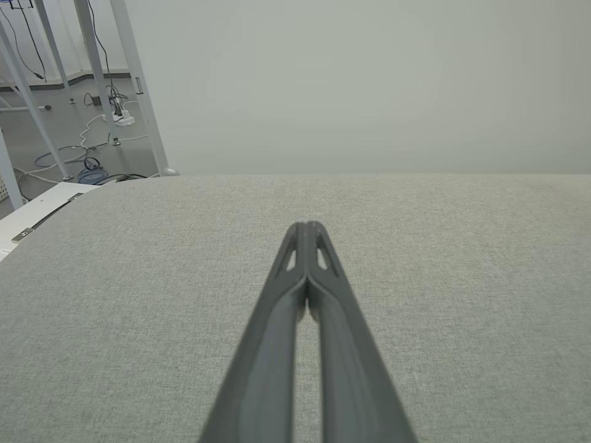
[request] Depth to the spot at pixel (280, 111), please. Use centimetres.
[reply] Depth: 63 centimetres.
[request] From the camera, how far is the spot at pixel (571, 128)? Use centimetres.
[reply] Roughly 62 centimetres from the viewpoint.
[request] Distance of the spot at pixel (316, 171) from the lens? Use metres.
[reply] Somewhere near 0.71 metres.
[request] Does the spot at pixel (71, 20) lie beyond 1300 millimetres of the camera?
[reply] Yes.
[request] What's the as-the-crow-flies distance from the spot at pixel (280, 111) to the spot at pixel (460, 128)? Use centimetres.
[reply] I'd say 39 centimetres.
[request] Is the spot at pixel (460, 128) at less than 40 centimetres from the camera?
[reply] No.
